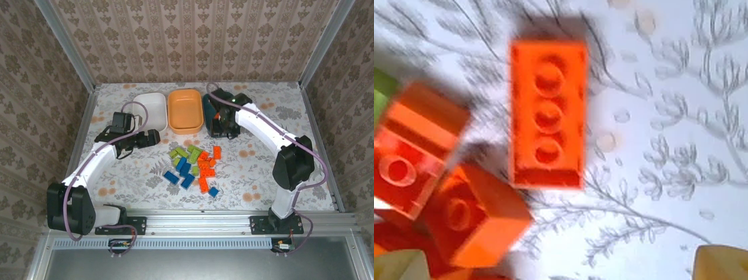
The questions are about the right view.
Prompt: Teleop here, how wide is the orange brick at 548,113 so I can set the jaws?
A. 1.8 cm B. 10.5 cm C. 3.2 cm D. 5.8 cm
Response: C

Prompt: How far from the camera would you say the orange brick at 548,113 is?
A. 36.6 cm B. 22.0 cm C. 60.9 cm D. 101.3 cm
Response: B

